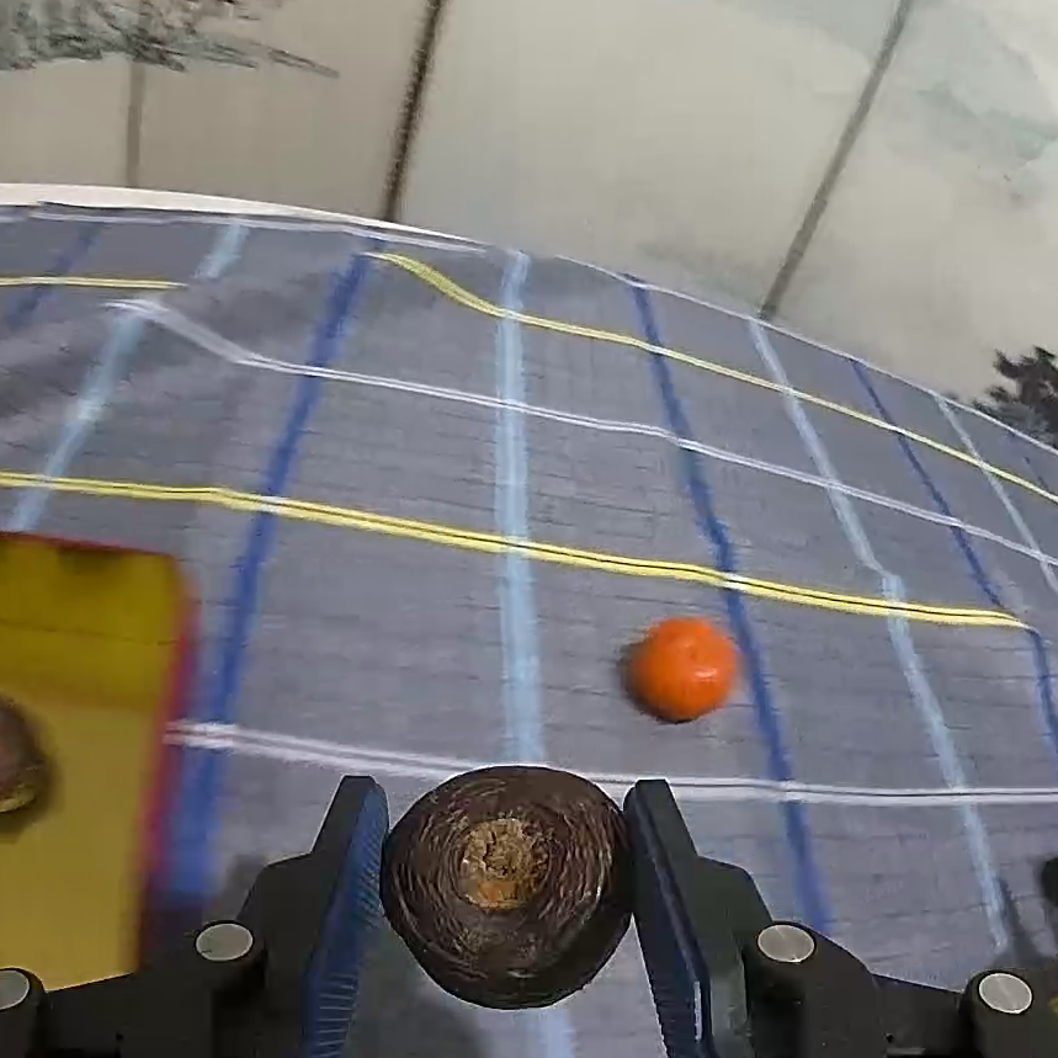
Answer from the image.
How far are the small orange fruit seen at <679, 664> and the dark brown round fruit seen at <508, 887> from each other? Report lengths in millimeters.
174 mm
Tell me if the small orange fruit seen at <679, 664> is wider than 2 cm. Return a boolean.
true
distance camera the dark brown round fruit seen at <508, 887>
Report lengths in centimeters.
10.7 cm
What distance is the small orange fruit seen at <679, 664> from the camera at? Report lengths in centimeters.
26.8 cm
